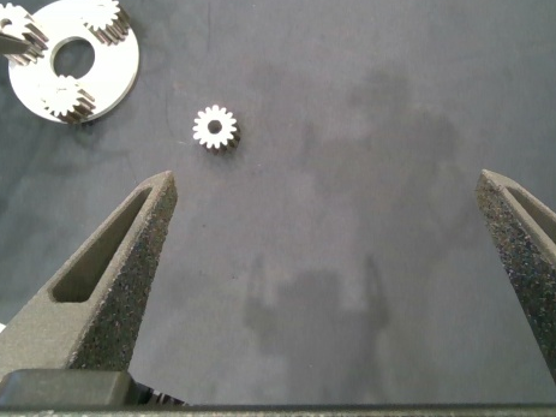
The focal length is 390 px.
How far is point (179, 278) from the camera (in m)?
0.380
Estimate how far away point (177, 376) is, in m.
0.366
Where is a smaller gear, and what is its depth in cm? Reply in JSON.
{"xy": [70, 103], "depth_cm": 38.5}
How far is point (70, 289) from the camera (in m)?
0.083
